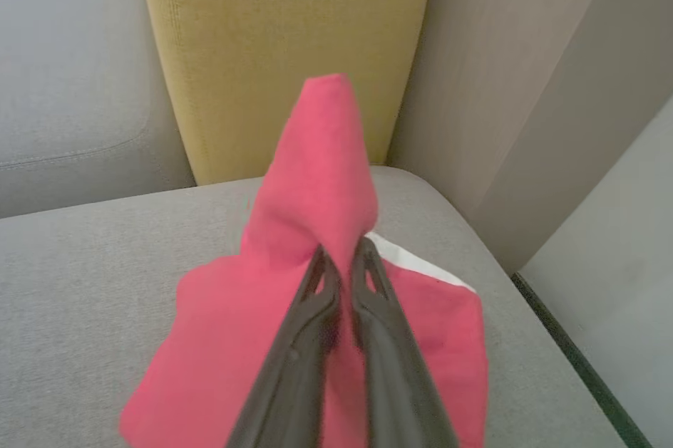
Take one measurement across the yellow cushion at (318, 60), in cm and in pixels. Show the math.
Actual span ≈ 28.8 cm
Edge pixels: (162, 60), (411, 60)
Span in the image = 411 - 162 = 249 px
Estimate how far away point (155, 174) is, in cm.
49.7
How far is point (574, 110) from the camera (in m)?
0.352
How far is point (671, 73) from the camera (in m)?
0.370
